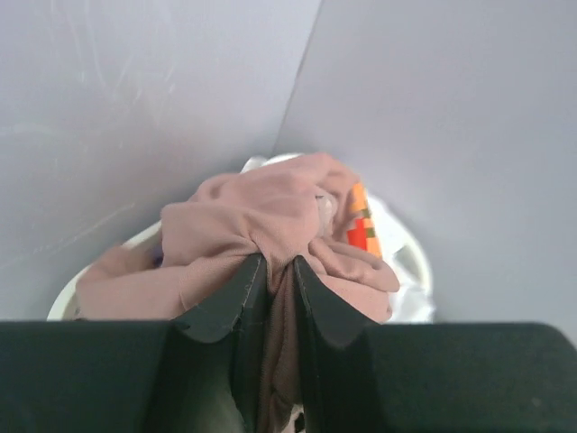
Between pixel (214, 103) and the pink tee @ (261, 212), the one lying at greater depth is pixel (214, 103).
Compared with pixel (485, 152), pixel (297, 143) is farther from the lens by 0.158 m.
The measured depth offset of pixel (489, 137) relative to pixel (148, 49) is 0.078 m.
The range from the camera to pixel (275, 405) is 0.113 m.
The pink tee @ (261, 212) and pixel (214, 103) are 0.207 m apart.
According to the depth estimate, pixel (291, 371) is 0.111 m from the camera.
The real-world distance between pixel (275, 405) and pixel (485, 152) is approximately 0.295 m.
